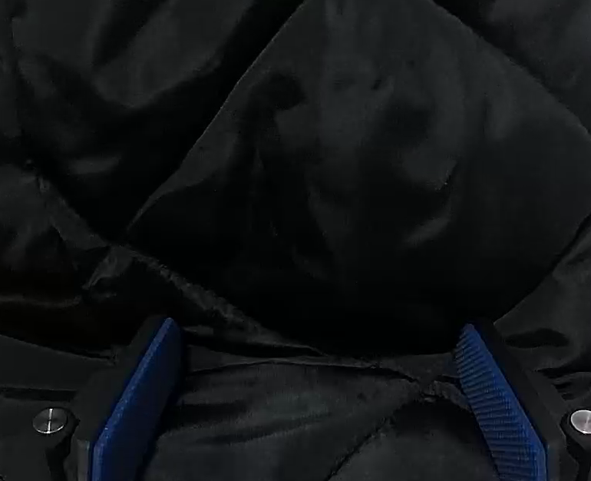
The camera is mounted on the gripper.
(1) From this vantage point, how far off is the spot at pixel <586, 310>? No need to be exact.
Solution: approx. 10cm
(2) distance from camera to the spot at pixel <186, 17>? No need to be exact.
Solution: approx. 9cm
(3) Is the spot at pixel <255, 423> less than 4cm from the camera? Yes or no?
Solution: no
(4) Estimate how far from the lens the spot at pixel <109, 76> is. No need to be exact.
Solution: approx. 9cm
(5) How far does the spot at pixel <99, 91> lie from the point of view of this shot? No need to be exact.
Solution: approx. 9cm
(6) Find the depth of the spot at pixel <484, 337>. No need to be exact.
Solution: approx. 9cm
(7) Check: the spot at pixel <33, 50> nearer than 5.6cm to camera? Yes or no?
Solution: no
